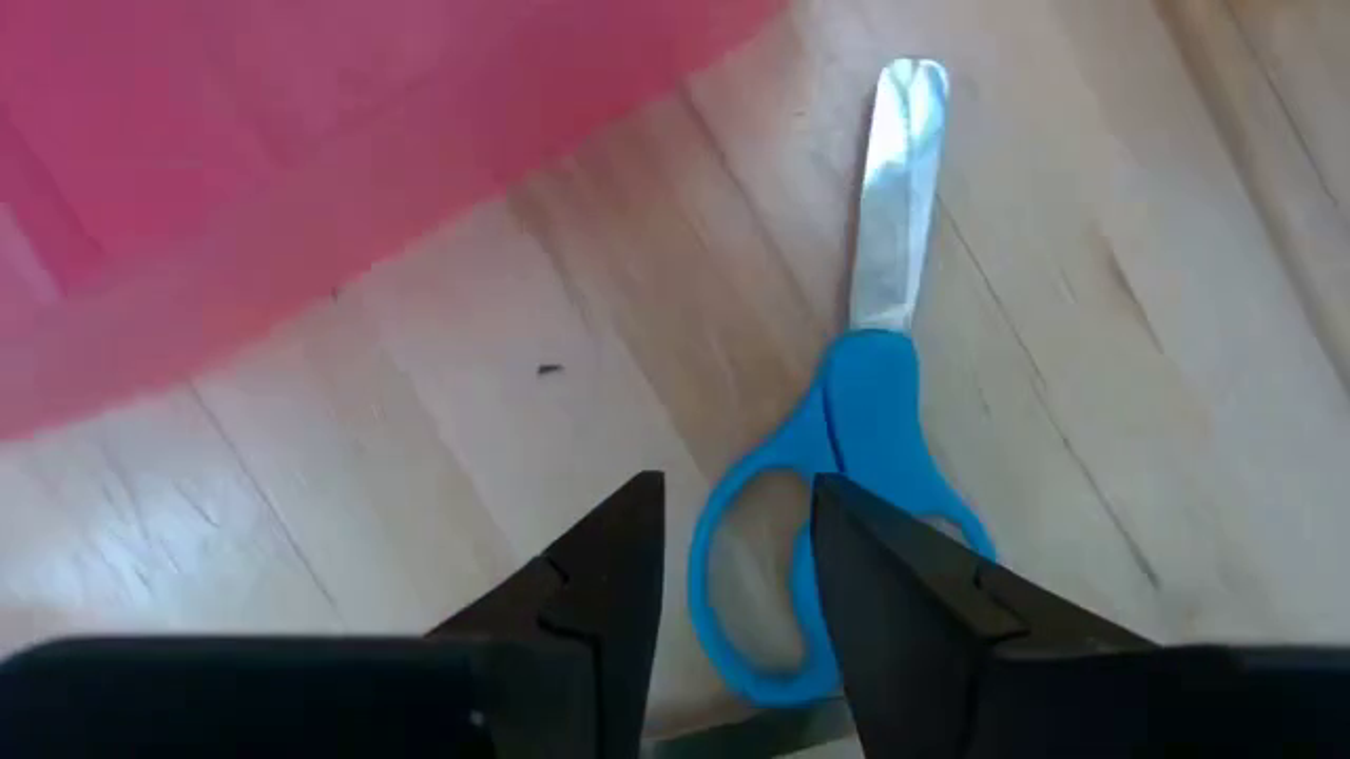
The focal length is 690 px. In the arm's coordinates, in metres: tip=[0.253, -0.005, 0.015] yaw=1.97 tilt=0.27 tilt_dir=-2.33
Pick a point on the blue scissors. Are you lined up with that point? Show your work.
Blue scissors: at (840, 456)
Where the gripper would land: (744, 459)
Offset right in the image ~ 0.019 m
Offset up in the image ~ 0.001 m
Image right, in the arm's axes = (cos(yaw), sin(yaw)) = (cos(1.97), sin(1.97)) = (-0.389, 0.921)
Image up, in the arm's axes = (-sin(yaw), cos(yaw)) = (-0.921, -0.389)
Move = offset right * image right + offset up * image up = 0.019 * (-0.389, 0.921) + 0.001 * (-0.921, -0.389) = (-0.008, 0.017) m
Target = tip + move = (0.253, -0.005) + (-0.008, 0.017) = (0.245, 0.012) m
Distance to move = sqrt((-0.008)**2 + 0.017**2) = 0.019 m
Lined up (within 0.02 m)? 0.019 < 0.02, so yes
